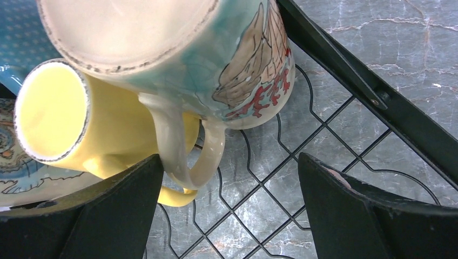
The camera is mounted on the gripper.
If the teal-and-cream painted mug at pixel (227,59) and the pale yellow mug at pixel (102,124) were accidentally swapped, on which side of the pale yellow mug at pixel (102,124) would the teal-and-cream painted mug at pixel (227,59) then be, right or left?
left
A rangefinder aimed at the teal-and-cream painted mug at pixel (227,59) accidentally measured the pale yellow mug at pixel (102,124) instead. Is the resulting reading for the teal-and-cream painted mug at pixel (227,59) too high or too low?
too high
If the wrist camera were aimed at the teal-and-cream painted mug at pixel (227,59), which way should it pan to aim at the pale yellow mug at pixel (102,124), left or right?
left
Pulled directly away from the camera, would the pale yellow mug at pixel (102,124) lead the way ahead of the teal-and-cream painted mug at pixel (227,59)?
yes
